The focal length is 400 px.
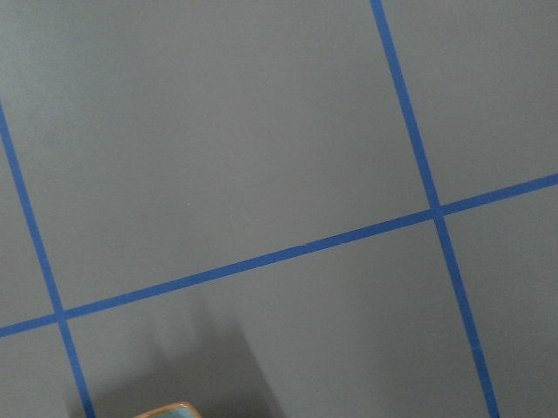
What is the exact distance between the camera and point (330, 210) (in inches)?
15.85

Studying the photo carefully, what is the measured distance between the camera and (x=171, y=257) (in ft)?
1.370

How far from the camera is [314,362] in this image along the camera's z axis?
1.345ft

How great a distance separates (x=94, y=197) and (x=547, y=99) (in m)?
0.458

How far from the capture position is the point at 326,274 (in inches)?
15.97

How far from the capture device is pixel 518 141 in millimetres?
386

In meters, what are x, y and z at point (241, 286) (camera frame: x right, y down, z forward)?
(-0.039, 0.078, 0.413)

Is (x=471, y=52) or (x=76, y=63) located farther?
(x=76, y=63)

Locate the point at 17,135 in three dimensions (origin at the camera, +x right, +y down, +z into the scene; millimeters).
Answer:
(-275, -79, 425)

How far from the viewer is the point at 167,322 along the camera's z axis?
421 millimetres

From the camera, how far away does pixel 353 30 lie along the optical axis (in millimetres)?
393

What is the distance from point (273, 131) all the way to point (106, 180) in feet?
0.591

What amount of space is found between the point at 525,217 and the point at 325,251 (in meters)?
0.194

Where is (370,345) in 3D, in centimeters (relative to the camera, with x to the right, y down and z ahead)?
(9.1, 13.5, 40.5)

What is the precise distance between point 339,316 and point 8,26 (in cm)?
45.7

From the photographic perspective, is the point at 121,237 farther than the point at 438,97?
Yes

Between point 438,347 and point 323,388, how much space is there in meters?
0.122

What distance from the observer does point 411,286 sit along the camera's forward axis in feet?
1.310

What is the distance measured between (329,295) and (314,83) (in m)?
0.212

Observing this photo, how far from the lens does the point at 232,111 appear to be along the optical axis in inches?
15.98
